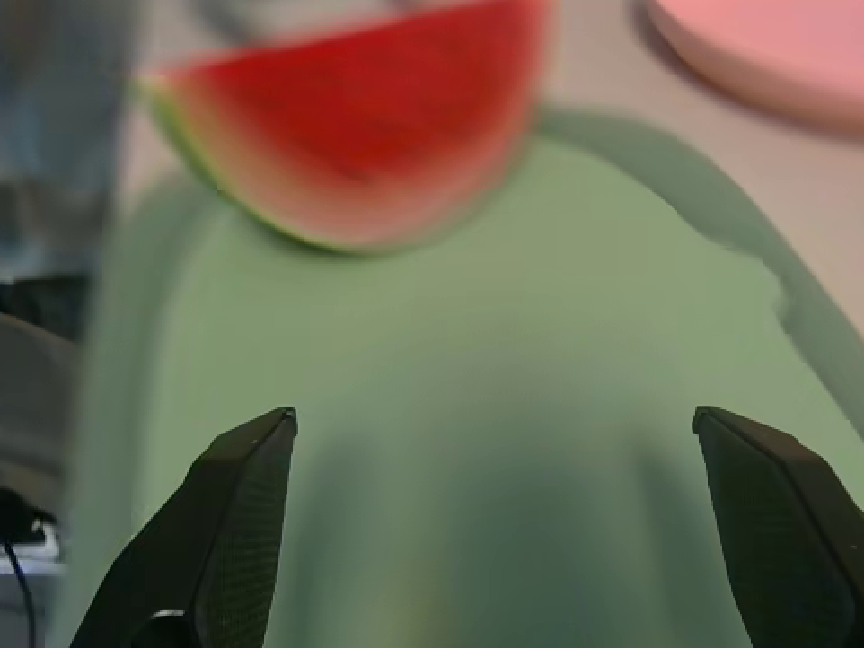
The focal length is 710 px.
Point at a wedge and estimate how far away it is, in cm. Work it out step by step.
Location: (360, 122)
Endpoints: (345, 30), (397, 245)
Apparent size = sqrt((397 - 345)**2 + (245 - 30)**2) = 221 px
Physical size ~ 6.3 cm
Depth = focal length * physical size / apparent size = 710 * 6.3 / 221 = 20.2 cm
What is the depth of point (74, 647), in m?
0.075
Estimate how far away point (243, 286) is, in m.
0.220
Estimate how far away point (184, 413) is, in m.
0.191
